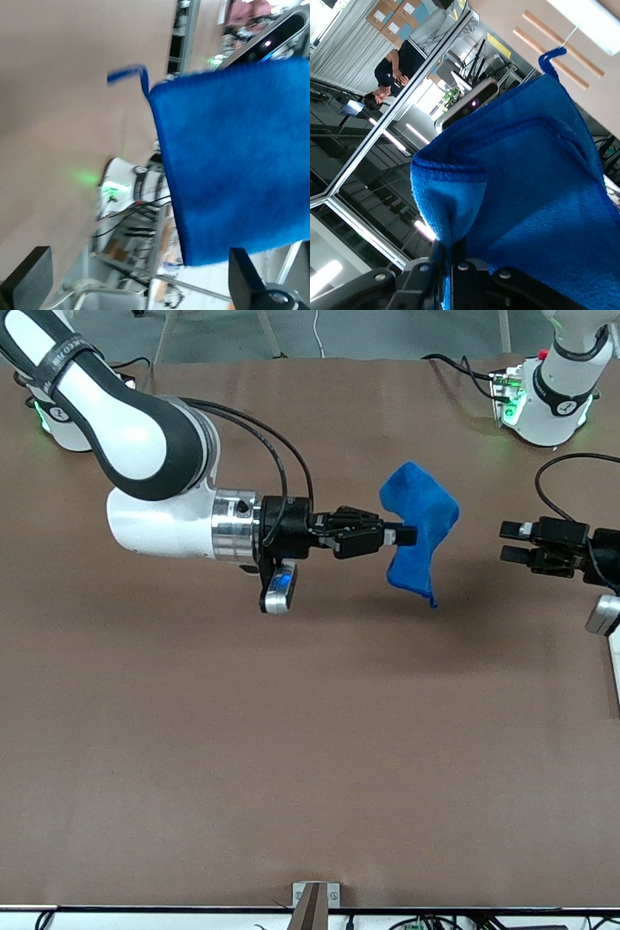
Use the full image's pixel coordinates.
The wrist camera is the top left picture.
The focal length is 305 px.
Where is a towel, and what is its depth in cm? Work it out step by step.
Pixel: (255, 165)
Edges: (211, 71), (284, 244)
Span in the image = √((284 - 211)² + (244 - 71)²) = 188 px
True span ≈ 14.1 cm
Depth = focal length × true span / span in the image = 305 × 14.1 / 188 = 22.9 cm
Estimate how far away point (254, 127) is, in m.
0.228
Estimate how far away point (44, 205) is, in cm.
73.3
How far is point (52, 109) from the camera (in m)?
0.675
